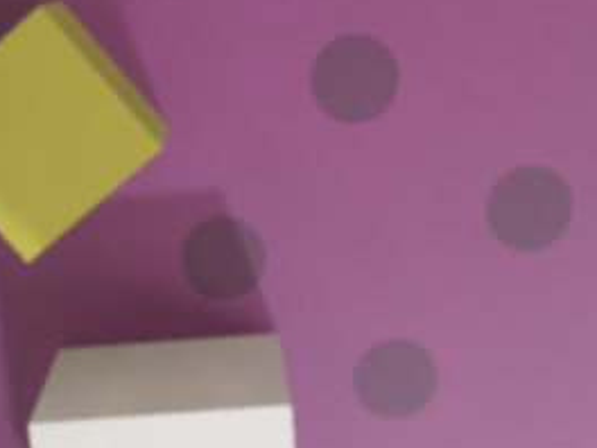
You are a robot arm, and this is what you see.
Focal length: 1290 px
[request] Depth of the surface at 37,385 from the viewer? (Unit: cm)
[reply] approximately 22.2 cm
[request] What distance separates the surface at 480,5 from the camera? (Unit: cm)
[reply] approximately 21.5 cm
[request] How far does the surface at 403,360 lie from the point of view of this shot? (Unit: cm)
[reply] approximately 22.5 cm
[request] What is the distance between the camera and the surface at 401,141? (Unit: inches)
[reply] approximately 8.6 in
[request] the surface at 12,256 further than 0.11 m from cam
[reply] yes
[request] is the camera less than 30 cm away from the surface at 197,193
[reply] yes
